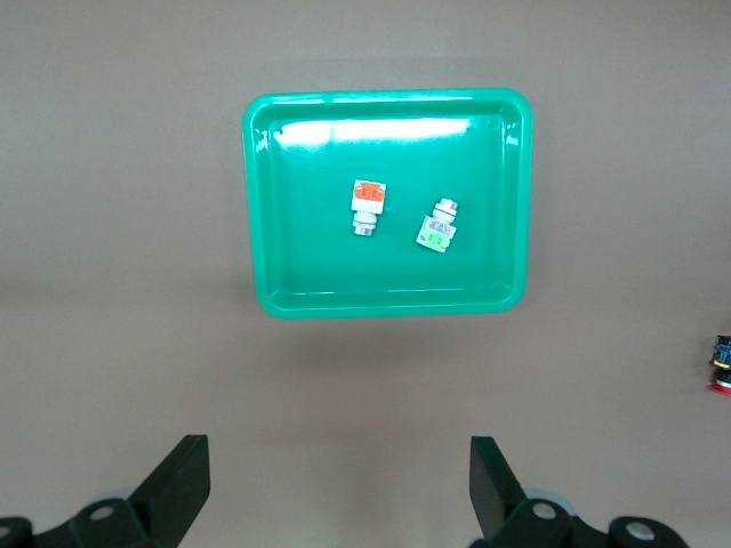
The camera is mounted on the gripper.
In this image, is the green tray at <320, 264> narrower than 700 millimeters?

yes

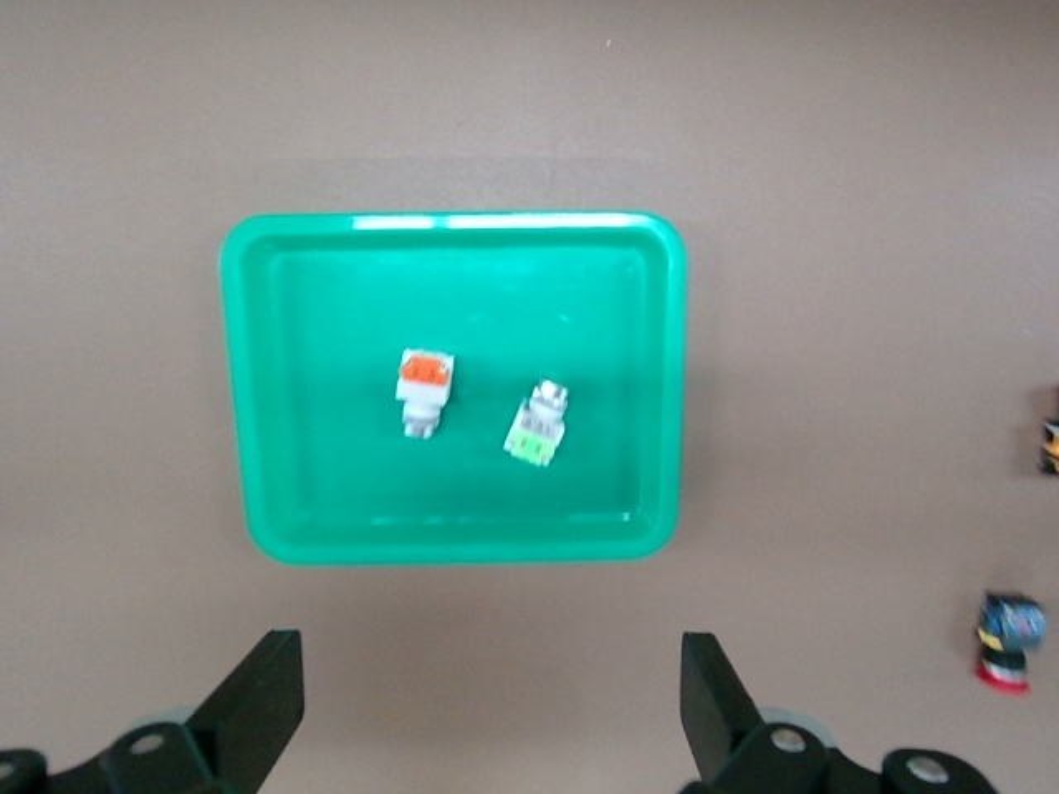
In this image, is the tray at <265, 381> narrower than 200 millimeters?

no

